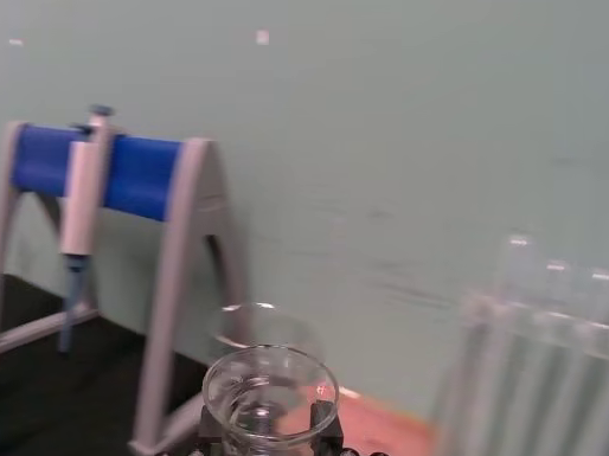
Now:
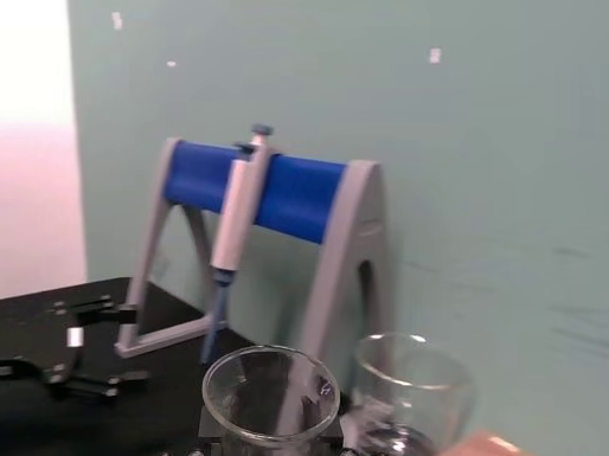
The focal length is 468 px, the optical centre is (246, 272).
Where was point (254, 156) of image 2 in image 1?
[94, 137]
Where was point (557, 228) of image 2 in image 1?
[372, 194]
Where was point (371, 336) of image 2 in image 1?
[225, 308]
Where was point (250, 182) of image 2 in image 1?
[93, 164]
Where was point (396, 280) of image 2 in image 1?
[248, 253]
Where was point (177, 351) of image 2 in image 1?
[43, 344]
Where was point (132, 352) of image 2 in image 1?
out of view
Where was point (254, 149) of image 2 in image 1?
[93, 130]
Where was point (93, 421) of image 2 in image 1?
out of view
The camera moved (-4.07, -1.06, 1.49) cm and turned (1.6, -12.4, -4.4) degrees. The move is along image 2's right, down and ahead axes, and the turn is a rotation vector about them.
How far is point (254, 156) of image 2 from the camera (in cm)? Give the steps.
Match in image 1: (94, 137)
Lens distortion: small
Corrected for the turn = (94, 137) rotated by (-1.6, 12.4, 4.4) degrees = (210, 150)
Shift in x = 210 − 254 = -44 px
Pixels from centre = 210 − 246 = -36 px
Depth = (focal length × move right − pixels from centre × move ahead) / shift = (468 × (-4.07) − (-36) × 1.49) / (-44) = (-1904.76 − (-53.64)) / (-44) = -1851.12 / (-44) = 42.1 cm
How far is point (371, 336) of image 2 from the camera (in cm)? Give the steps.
Match in image 1: (225, 308)
Lens distortion: small
Corrected for the turn = (225, 308) rotated by (-1.6, 12.4, 4.4) degrees = (324, 324)
Shift in x = 324 − 371 = -47 px
Pixels from centre = 324 − 246 = 78 px
Depth = (focal length × move right − pixels from centre × move ahead) / shift = (468 × (-4.07) − 78 × 1.49) / (-47) = (-1904.76 − 116.22) / (-47) = -2020.98 / (-47) = 43.0 cm
